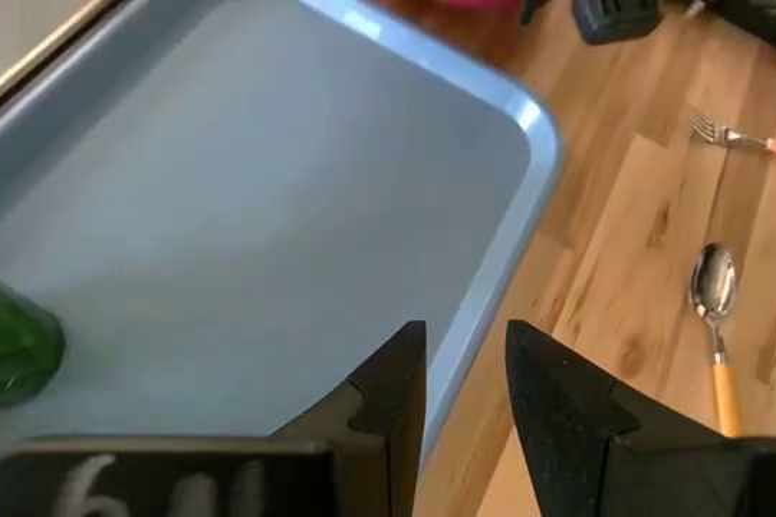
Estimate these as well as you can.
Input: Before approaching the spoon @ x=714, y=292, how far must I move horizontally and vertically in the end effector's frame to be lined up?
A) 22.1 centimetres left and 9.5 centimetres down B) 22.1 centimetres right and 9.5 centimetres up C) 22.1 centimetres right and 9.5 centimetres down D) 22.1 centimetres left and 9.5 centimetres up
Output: C
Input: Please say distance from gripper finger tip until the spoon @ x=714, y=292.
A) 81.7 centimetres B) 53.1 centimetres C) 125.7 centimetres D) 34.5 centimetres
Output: D
